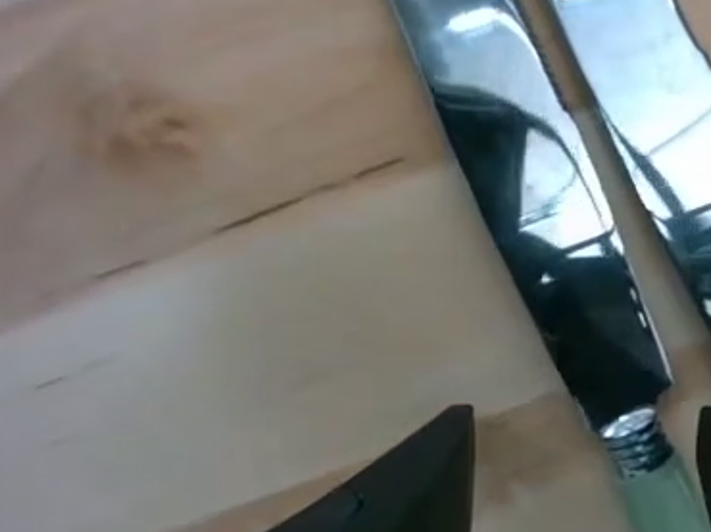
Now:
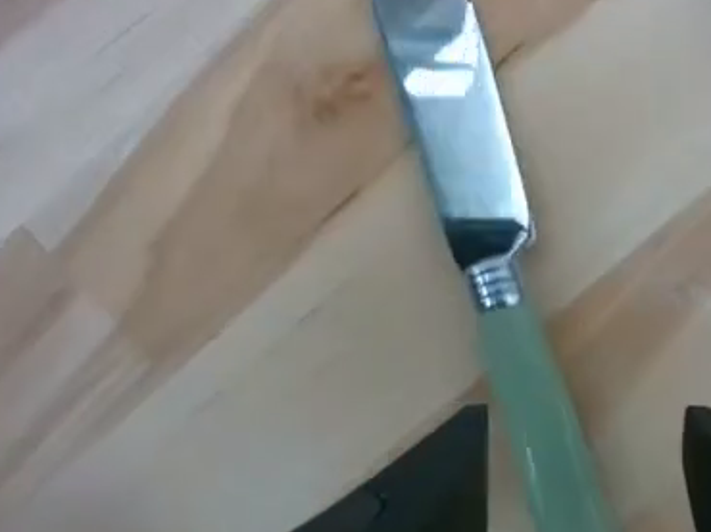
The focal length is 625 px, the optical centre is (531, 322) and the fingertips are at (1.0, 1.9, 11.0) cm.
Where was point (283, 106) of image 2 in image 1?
[64, 122]
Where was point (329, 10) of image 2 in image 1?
[161, 23]
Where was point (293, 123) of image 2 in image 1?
[73, 148]
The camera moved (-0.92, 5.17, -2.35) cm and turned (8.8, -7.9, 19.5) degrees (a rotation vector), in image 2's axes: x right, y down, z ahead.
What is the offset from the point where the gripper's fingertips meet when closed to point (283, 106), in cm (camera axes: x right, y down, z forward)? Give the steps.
Match in image 1: (64, 122)
Lens distortion: small
Without the rotation = (64, 122) rotated by (-8.8, 7.9, -19.5) degrees = (172, 369)
Shift in y = 369 − 106 = 263 px
Pixels from centre = 369 − 322 = 47 px
Depth = (focal length × move down − pixels from centre × move ahead) ÷ shift = (625 × 5.17 − 47 × (-2.35)) ÷ 263 = (3231.25 − (-110.45)) ÷ 263 = 3341.7 ÷ 263 = 12.7 cm
Right of the camera = (x − centre x) × depth ÷ focal length = (283 − 531) × 12.7 ÷ 625 = -5.0 cm
Down from the camera = (y − centre y) × depth ÷ focal length = (106 − 322) × 12.7 ÷ 625 = -4.4 cm
From the fingertips = (right, down, depth) − fingertips = (-5.0, -4.4, 12.7) − (1.0, 1.9, 11.0) = (-6.0, -6.3, 1.7) cm
Between the fingers? no
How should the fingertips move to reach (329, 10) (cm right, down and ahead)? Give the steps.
Match in image 1: (161, 23)
Lens distortion: small
Without the rotation = (161, 23) rotated by (-8.8, 7.9, -19.5) degrees = (228, 257)
Shift in y = 257 − 10 = 247 px
Pixels from centre = 257 − 322 = -65 px
Depth = (focal length × move down − pixels from centre × move ahead) ÷ shift = (625 × 5.17 − (-65) × (-2.35)) ÷ 247 = (3231.25 − 152.75) ÷ 247 = 3078.5 ÷ 247 = 12.5 cm
Right of the camera = (x − centre x) × depth ÷ focal length = (329 − 531) × 12.5 ÷ 625 = -4.0 cm
Down from the camera = (y − centre y) × depth ÷ focal length = (10 − 322) × 12.5 ÷ 625 = -6.2 cm
From the fingertips = (right, down, depth) − fingertips = (-4.0, -6.2, 12.5) − (1.0, 1.9, 11.0) = (-5.0, -8.1, 1.5) cm
Between the fingers? no
